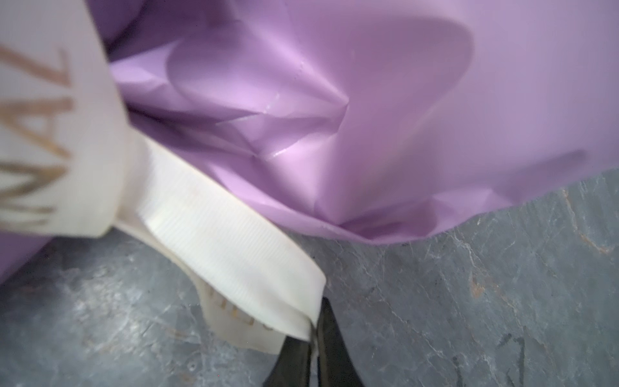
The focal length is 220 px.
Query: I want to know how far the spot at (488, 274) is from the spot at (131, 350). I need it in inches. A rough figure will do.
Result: 9 in
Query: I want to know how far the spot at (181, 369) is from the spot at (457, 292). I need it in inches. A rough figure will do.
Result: 7 in
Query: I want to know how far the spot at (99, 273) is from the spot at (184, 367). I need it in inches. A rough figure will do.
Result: 2 in
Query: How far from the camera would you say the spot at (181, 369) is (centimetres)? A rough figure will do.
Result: 10 cm
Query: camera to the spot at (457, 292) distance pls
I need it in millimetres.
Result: 164 mm
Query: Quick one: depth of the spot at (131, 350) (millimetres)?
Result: 97 mm
